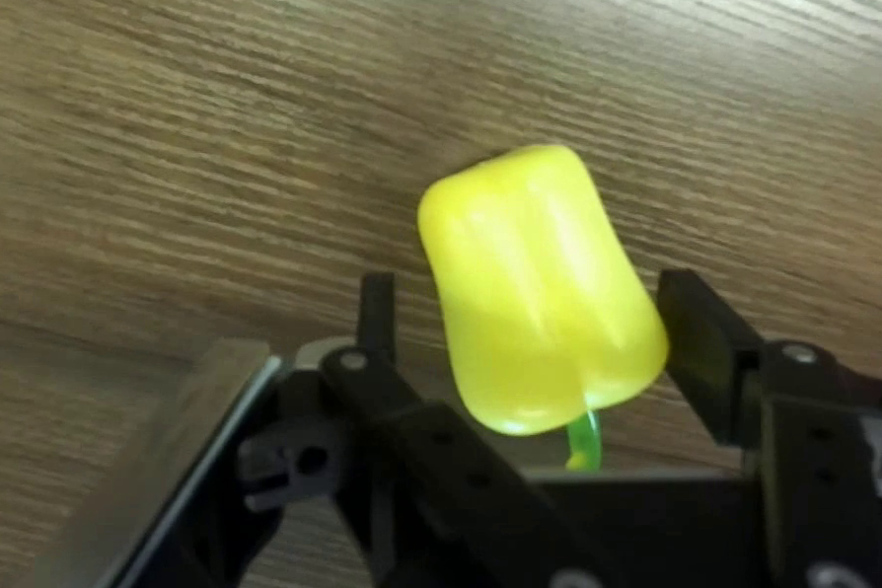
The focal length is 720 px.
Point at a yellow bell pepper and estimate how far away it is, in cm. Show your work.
Position in the image: (555, 334)
Endpoints: (482, 163), (583, 414)
Size in the image = √((583 - 482)² + (414 - 163)²) = 271 px
Physical size ≈ 5.8 cm
Depth = focal length × physical size / size in the image = 720 × 5.8 / 271 = 15.4 cm
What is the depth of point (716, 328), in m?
0.133
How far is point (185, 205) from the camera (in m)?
0.175
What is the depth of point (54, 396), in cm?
18.3
